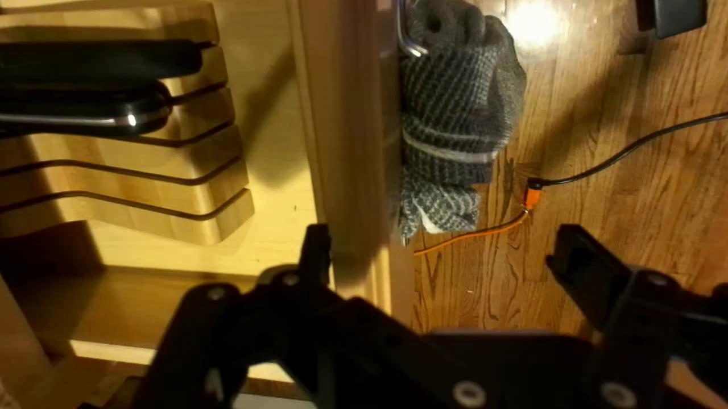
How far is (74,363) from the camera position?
0.275m

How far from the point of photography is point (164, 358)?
0.279 feet

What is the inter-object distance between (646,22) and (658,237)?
52.2 centimetres

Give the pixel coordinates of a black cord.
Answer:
(625, 151)

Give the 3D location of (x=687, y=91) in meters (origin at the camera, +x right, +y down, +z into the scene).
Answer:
(0.677, -0.242, 0.880)

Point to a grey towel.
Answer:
(460,108)

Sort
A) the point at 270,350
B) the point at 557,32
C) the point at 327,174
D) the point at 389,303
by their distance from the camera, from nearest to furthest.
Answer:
the point at 270,350, the point at 327,174, the point at 389,303, the point at 557,32

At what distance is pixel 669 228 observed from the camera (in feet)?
3.344

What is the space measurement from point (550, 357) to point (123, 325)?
0.274 metres

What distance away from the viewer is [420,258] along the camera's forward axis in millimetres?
1185

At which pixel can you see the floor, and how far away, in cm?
[483,295], 120.5 cm

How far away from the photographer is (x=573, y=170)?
997 mm

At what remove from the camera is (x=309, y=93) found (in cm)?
14.0

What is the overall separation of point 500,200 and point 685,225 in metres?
0.435

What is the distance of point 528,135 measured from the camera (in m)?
0.980

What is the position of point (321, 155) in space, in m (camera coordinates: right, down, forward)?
(-0.016, -0.018, 0.147)

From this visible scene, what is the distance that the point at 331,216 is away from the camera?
15.4 centimetres

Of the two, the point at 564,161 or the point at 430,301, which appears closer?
the point at 564,161

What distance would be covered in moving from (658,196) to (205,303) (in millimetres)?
1149

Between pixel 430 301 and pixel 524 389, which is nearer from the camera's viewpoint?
pixel 524 389

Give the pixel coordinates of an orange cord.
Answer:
(495, 230)
